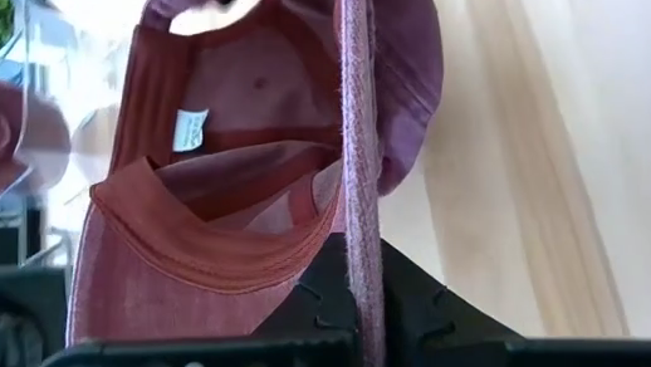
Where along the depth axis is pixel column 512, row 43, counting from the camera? 20.8cm.
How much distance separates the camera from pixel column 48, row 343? 34.8cm.
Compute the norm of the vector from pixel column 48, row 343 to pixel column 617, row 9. 46.1cm.
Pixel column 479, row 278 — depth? 21.0cm.
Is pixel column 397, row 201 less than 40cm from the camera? Yes.
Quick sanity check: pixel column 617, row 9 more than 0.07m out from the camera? Yes.
